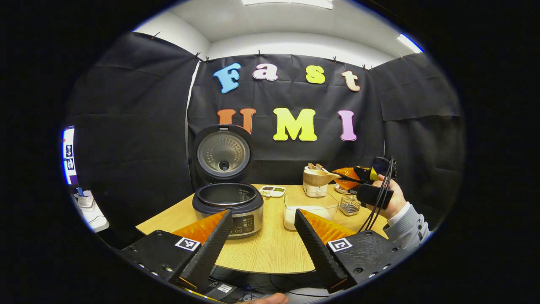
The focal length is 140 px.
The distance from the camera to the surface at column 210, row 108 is 96 cm.
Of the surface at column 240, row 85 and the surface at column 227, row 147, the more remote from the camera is the surface at column 240, row 85.
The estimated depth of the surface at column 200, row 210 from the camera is 29 cm.
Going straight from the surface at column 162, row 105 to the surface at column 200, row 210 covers 90 cm.
